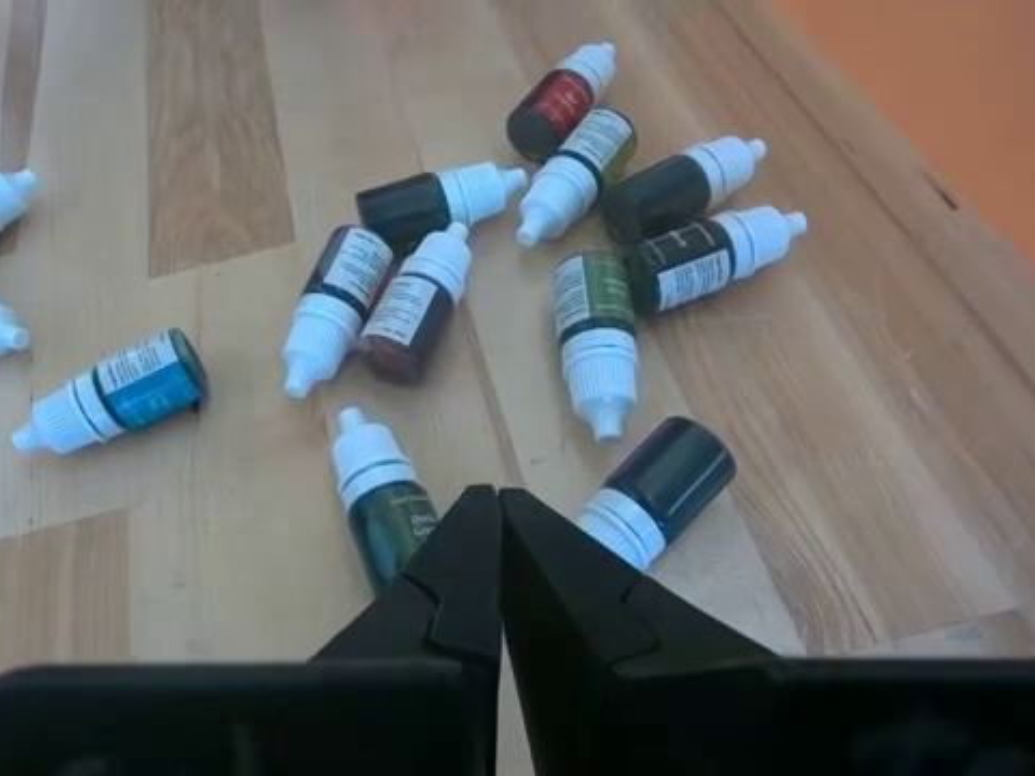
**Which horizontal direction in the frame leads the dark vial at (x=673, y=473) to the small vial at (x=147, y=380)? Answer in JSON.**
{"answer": "left"}

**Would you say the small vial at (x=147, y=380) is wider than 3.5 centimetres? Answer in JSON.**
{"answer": false}

